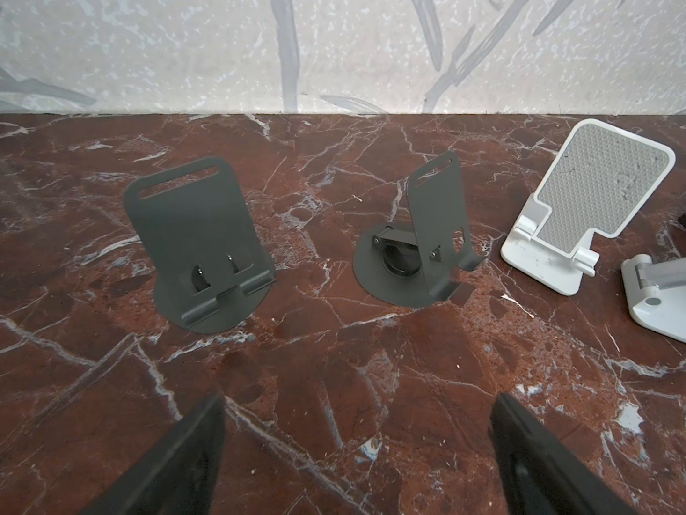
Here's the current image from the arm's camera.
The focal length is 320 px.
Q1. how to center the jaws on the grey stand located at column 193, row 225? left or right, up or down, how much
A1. Left 9.6 cm, up 0.9 cm.

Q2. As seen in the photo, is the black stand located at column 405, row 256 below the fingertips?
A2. No.

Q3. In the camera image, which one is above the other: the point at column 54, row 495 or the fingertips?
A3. The fingertips.

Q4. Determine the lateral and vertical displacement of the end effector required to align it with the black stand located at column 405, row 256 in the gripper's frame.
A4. Right 4.0 cm, down 4.8 cm.

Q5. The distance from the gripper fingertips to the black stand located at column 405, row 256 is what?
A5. 17.7 cm.

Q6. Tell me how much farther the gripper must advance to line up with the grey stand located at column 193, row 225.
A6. 10.3 cm.

